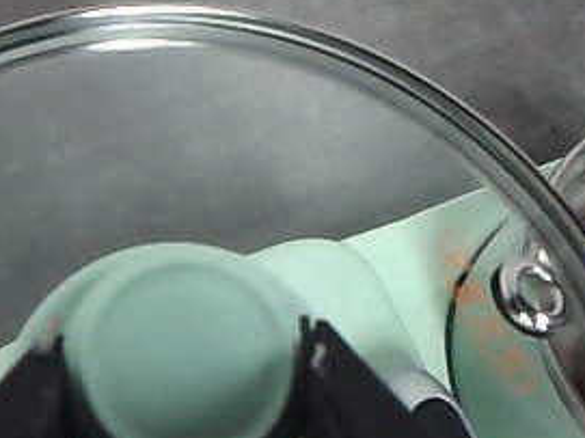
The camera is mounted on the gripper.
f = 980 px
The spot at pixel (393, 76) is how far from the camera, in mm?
177
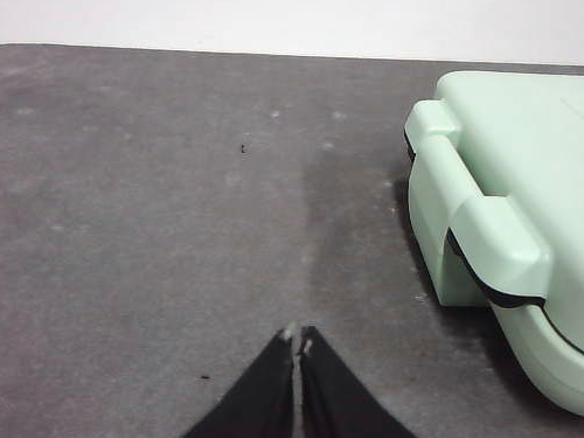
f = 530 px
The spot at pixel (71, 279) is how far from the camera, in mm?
309
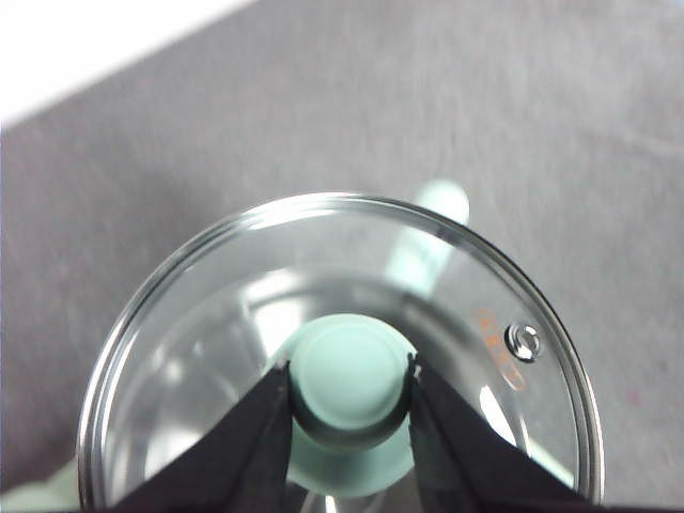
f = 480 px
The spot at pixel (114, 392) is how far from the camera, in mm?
150
